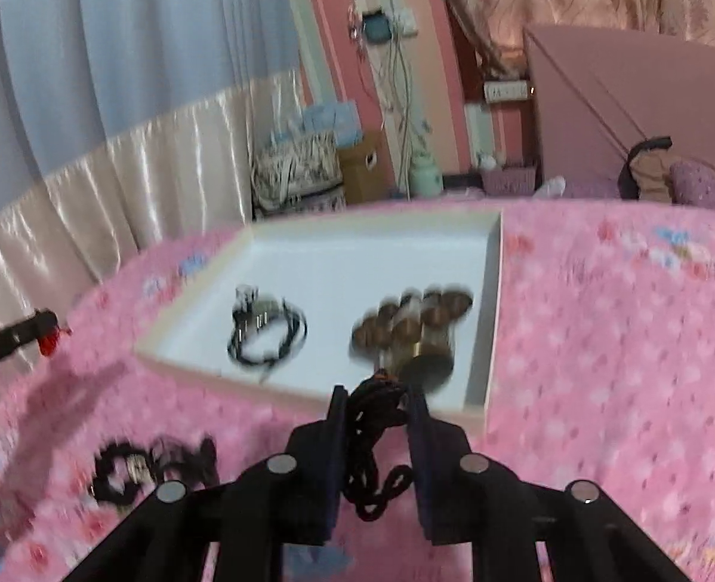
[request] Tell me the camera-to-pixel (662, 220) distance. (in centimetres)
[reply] 31.9 cm
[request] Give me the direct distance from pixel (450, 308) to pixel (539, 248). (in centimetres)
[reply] 15.8 cm
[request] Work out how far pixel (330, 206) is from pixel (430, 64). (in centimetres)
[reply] 60.0 cm
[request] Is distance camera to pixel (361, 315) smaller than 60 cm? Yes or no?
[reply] Yes
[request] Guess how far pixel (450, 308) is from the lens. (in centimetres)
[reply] 24.5 cm
